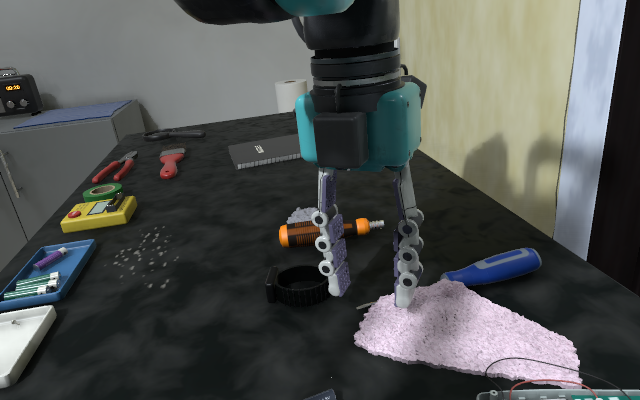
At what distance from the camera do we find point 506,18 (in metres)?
0.577

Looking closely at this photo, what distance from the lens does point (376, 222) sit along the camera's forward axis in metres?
0.536

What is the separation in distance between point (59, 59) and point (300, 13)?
195.8 centimetres

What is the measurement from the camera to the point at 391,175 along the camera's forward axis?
733mm

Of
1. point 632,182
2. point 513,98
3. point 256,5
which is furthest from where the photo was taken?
point 513,98

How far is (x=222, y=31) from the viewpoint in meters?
1.850

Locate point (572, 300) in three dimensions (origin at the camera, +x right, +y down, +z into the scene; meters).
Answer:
(0.226, 0.090, 0.396)

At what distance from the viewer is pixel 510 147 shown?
616 mm

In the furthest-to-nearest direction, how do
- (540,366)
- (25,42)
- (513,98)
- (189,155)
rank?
(25,42), (189,155), (513,98), (540,366)

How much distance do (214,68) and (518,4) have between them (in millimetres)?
1554

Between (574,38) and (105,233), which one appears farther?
(105,233)

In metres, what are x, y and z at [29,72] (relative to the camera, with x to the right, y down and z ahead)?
(-1.173, -0.515, 1.788)

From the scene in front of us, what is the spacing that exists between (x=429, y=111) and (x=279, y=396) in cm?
68.4

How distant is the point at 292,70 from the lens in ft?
6.415

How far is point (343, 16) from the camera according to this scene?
28.4 centimetres

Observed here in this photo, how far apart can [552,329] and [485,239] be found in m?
0.157

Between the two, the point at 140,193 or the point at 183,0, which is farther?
the point at 140,193

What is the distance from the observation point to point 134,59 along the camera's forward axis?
1.834 meters

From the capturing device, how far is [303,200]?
0.672 meters

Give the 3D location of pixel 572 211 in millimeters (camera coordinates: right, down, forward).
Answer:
(290, 13, 509)

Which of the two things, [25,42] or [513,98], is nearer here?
[513,98]

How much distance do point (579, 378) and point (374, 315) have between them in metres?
0.161

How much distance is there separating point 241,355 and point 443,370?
16.5 centimetres
